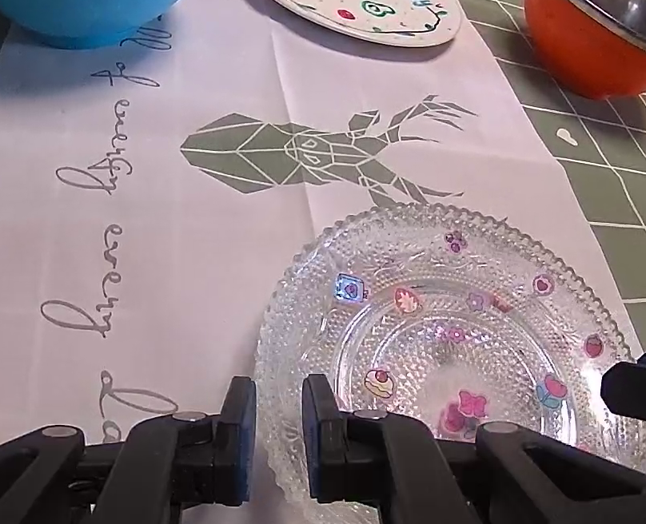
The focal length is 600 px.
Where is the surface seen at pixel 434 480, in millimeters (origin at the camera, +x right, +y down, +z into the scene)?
(16, 32, 82)

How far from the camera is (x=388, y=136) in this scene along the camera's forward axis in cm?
28.4

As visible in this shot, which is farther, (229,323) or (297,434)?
(229,323)

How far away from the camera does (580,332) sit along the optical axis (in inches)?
8.37

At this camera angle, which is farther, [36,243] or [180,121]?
[180,121]

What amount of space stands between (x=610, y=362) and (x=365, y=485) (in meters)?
0.14

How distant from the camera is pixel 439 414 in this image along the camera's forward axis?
0.19 metres

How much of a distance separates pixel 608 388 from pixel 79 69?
26.2 cm

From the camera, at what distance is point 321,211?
0.24m

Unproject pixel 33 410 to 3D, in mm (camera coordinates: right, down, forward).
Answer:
(-87, 46, 162)

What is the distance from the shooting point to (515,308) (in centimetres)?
21.7

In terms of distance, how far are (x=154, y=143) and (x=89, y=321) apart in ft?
0.29

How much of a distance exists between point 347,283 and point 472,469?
0.11 m

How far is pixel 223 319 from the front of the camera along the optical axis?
7.91 inches

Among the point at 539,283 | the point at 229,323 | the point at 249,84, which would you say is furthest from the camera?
the point at 249,84

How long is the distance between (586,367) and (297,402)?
0.367 ft

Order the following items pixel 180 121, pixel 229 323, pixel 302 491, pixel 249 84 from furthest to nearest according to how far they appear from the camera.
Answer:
pixel 249 84
pixel 180 121
pixel 229 323
pixel 302 491

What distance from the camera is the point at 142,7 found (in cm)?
24.4

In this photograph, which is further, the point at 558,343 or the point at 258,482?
the point at 558,343

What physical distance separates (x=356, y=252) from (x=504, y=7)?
0.33 metres

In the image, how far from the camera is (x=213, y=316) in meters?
0.20

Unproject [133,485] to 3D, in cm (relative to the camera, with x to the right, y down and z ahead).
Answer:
(-2.6, 3.2, 7.7)

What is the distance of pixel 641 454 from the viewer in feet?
0.61
